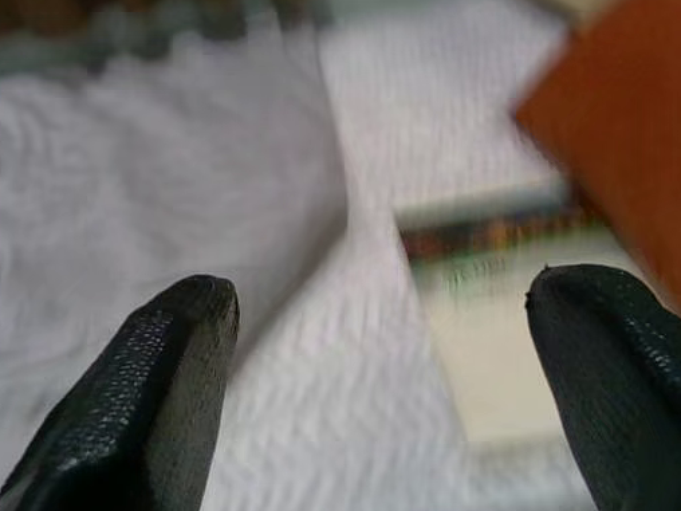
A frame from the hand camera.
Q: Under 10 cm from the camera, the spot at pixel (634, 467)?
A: Yes
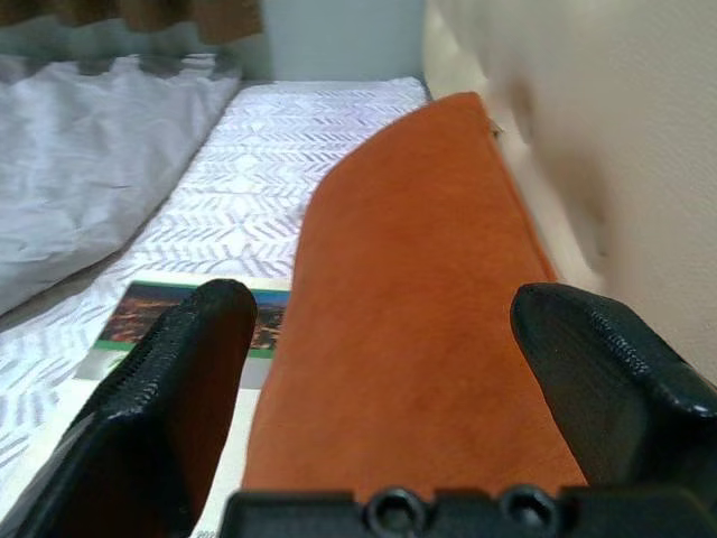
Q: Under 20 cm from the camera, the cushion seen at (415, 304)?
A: No
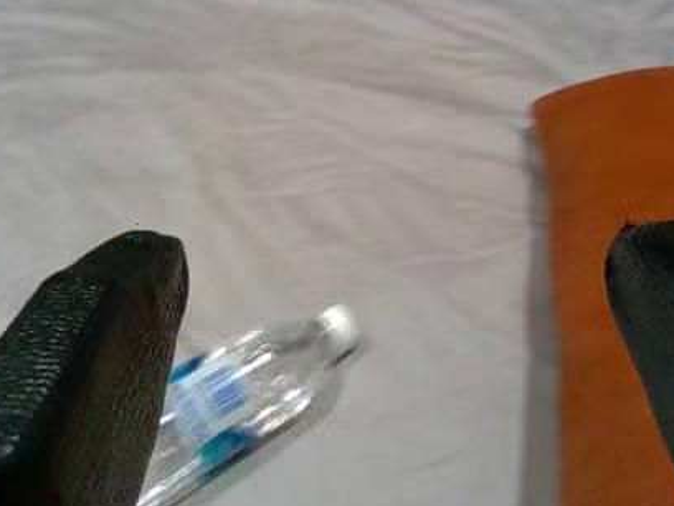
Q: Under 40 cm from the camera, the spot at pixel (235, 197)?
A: No
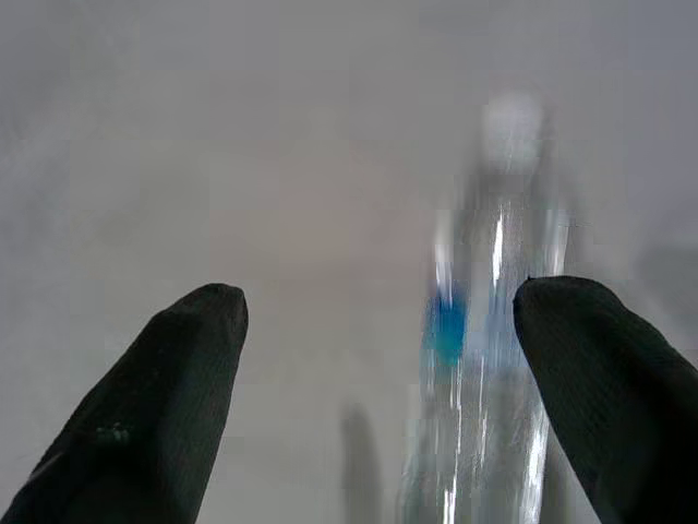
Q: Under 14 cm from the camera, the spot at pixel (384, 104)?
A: No
